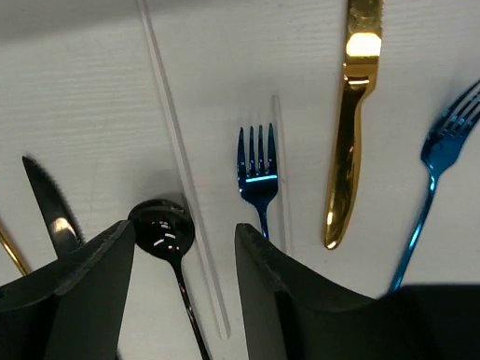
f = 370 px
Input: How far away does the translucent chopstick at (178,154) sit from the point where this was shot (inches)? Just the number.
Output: 8.4
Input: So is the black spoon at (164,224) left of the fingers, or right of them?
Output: left
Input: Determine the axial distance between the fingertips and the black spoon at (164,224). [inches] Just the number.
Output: 1.3
